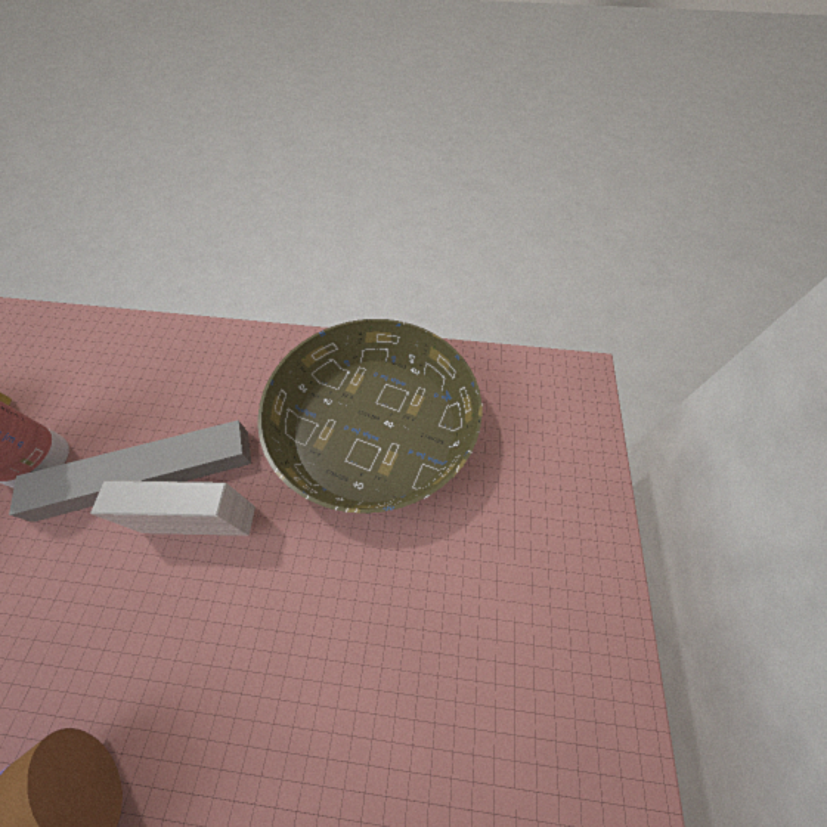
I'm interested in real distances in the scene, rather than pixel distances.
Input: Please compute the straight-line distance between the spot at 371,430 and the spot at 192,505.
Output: 120mm
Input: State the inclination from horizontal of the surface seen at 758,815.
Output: 90°
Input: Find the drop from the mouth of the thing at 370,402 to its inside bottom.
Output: 31mm
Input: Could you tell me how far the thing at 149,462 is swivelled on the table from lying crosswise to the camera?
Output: 17°
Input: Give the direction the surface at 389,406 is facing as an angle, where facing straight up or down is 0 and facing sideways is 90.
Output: 0°
